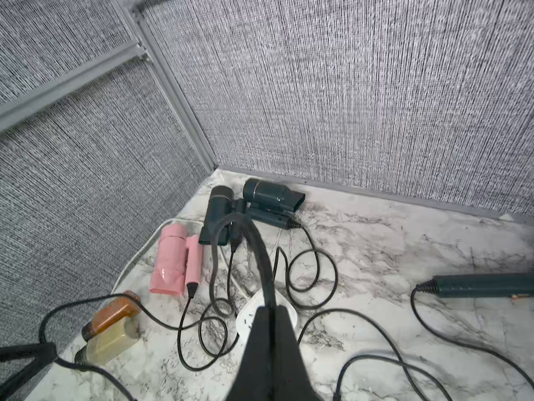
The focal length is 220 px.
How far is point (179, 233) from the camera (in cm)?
57.7
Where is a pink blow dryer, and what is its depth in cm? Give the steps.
Position in the image: (175, 274)
Edges: (172, 294), (186, 229)
Apparent size = √((186 - 172)² + (294 - 229)²) = 66 px
Real size ≈ 15.5 cm
Depth = focal length · real size / apparent size = 220 · 15.5 / 66 = 51.7 cm
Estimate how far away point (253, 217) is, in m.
0.596
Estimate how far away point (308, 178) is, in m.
0.681
